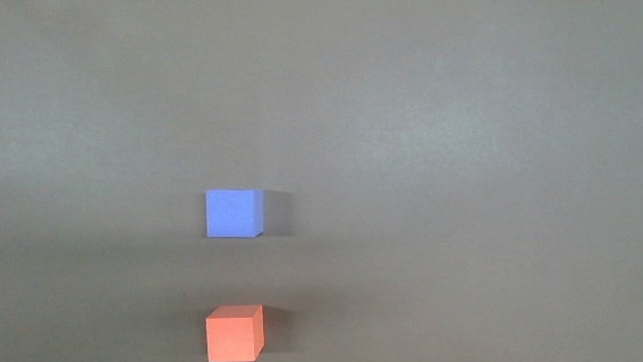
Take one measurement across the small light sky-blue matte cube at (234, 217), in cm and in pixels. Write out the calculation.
Real span ~ 5.9 cm
Edge pixels: (234, 190), (234, 236)
Apparent span = 236 - 190 = 46 px
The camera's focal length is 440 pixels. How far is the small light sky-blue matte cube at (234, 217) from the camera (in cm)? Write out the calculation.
Depth = focal length * real span / apparent span = 440 * 5.9 / 46 = 56.4 cm
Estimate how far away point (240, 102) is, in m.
0.598
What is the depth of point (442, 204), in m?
0.619
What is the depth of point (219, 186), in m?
0.610
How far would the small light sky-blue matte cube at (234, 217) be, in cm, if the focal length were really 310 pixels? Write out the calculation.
Depth = focal length * real span / apparent span = 310 * 5.9 / 46 = 39.8 cm
